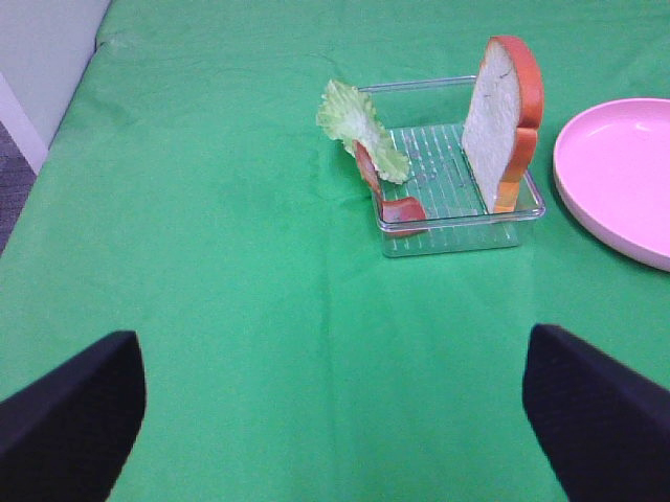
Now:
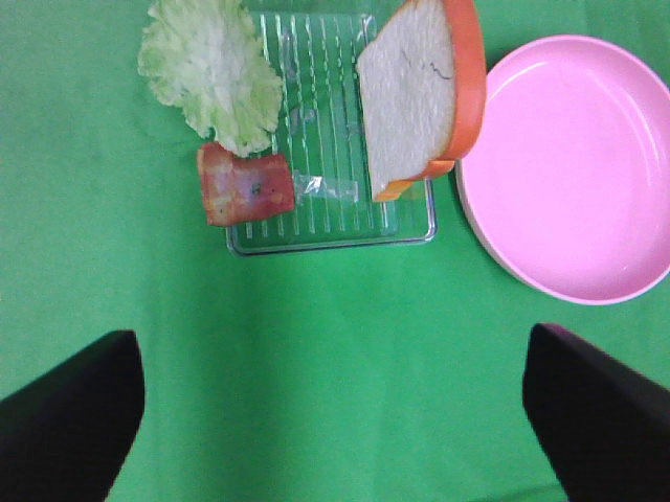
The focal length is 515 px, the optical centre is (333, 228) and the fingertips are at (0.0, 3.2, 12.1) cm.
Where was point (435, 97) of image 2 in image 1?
[506, 90]
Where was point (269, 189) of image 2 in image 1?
[407, 216]
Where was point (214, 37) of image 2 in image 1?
[359, 117]
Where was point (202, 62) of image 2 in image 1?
[353, 125]
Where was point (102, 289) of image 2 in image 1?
[289, 284]
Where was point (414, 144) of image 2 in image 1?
[504, 136]
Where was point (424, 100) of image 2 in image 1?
[502, 101]
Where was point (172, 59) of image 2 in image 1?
[335, 120]
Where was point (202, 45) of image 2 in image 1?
[353, 118]
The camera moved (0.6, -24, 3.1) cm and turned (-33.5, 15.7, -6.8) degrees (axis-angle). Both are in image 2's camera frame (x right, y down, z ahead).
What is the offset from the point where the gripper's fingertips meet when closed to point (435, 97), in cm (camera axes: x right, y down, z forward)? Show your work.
Match in image 1: (506, 90)
Lens distortion: small
Corrected for the turn = (506, 90) rotated by (33.5, -15.7, 6.8) degrees = (436, -298)
Parallax in y = -298 - 97 = -395 px
Pixels from centre = -298 - 228 = -526 px
Depth = (focal length * move down - pixels from centre * move ahead) / parallax = (515 * (-24) - (-526) * 3.1) / (-395) = (-12360 - (-1630.6)) / (-395) = -10729.4 / (-395) = 27.2 cm
Right of the camera = (x - centre x) * depth / focal length = (435 - 333) * 27.2 / 515 = 5.4 cm
Down from the camera = (y - centre y) * depth / focal length = (97 - 228) * 27.2 / 515 = -6.9 cm
Offset = (right, down, depth) - fingertips = (5.4, -6.9, 27.2) - (0.0, 3.2, 12.1) = (5.4, -10.1, 15.1) cm
Between the fingers? no
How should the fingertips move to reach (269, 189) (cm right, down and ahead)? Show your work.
Match in image 1: (407, 216)
Lens distortion: small
Corrected for the turn = (407, 216) rotated by (33.5, -15.7, 6.8) degrees = (284, -129)
Parallax in y = -129 - 189 = -318 px
Pixels from centre = -129 - 228 = -357 px
Depth = (focal length * move down - pixels from centre * move ahead) / parallax = (515 * (-24) - (-357) * 3.1) / (-318) = (-12360 - (-1106.7)) / (-318) = -11253.3 / (-318) = 35.4 cm
Right of the camera = (x - centre x) * depth / focal length = (269 - 333) * 35.4 / 515 = -4.4 cm
Down from the camera = (y - centre y) * depth / focal length = (189 - 228) * 35.4 / 515 = -2.7 cm
Offset = (right, down, depth) - fingertips = (-4.4, -2.7, 35.4) - (0.0, 3.2, 12.1) = (-4.4, -5.9, 23.3) cm
Between the fingers? no
